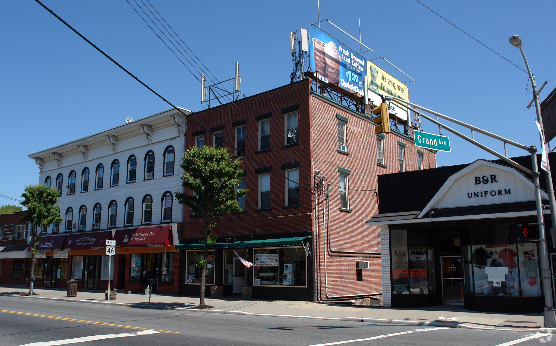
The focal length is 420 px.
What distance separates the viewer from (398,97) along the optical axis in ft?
108

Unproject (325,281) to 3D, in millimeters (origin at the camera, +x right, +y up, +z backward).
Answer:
(2363, -5378, -21031)

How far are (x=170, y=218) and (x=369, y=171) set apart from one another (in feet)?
43.6

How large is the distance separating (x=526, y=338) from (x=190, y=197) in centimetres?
1460

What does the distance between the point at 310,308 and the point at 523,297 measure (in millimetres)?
8120

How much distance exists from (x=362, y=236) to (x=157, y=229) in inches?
517

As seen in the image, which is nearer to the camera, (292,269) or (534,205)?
(534,205)

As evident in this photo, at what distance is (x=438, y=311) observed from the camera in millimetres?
15992

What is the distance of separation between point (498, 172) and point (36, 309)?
20.2 metres

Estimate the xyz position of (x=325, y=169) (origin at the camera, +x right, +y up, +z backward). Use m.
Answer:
(2.53, 0.20, -22.75)

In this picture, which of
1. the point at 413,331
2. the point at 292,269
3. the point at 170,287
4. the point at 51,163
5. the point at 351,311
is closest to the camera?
the point at 413,331

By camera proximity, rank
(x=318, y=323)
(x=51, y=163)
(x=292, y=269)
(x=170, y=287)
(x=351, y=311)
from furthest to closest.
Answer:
1. (x=51, y=163)
2. (x=170, y=287)
3. (x=292, y=269)
4. (x=351, y=311)
5. (x=318, y=323)

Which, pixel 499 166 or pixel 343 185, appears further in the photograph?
pixel 343 185

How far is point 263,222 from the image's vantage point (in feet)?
75.8

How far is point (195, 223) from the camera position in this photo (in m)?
26.5

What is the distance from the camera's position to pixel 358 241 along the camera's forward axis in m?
24.2

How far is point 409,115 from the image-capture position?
15484 mm

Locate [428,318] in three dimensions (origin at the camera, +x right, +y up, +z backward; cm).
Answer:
(505, -486, -1421)

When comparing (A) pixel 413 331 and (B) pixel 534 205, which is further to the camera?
(B) pixel 534 205

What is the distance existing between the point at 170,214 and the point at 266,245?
9470 mm

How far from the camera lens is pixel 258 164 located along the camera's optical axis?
2417 centimetres

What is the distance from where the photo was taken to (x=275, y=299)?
21.8 meters

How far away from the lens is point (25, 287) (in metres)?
37.6
